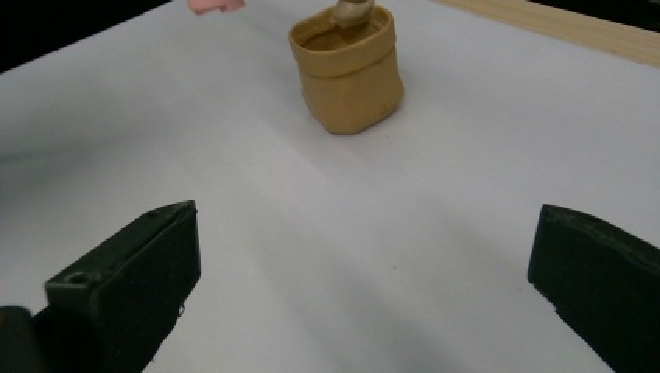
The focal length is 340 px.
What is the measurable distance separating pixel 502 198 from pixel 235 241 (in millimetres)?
183

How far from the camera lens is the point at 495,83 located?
29.0 centimetres

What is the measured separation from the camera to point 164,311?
72 mm

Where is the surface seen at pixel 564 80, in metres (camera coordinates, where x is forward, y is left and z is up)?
(0.279, -0.195, 0.088)

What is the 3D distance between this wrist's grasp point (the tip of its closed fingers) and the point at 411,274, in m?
0.109

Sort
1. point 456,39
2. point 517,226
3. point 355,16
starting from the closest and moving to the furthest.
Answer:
1. point 517,226
2. point 355,16
3. point 456,39

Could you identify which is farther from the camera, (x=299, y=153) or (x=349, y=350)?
(x=299, y=153)

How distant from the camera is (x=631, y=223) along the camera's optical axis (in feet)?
0.649

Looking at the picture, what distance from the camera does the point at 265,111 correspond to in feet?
1.047

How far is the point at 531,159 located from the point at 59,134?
44.4 centimetres

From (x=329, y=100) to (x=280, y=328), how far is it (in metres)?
0.161

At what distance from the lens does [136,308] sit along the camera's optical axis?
0.210 ft

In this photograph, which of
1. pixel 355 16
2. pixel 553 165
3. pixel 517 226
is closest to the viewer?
pixel 517 226

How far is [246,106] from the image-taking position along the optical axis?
32.8cm

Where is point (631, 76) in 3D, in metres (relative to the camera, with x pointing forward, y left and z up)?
(0.269, -0.241, 0.088)

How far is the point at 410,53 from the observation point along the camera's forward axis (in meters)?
0.336

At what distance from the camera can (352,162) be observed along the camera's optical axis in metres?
0.263

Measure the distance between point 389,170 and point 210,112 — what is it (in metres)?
0.190

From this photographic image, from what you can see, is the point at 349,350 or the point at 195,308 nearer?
the point at 349,350

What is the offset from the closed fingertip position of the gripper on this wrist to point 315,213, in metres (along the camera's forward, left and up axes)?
(0.127, 0.019, -0.013)

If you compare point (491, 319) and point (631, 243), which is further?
point (491, 319)

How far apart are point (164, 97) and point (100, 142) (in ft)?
0.256

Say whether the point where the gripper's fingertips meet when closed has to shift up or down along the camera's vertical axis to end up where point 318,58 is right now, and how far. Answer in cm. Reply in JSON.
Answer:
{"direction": "up", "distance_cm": 9.2}

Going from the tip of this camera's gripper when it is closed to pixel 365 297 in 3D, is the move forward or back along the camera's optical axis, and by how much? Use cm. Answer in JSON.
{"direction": "forward", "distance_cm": 8.6}

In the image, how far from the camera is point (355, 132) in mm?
279

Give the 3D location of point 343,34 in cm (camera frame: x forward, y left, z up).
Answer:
(27.7, -1.1, 12.4)

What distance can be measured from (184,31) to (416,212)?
0.410 meters
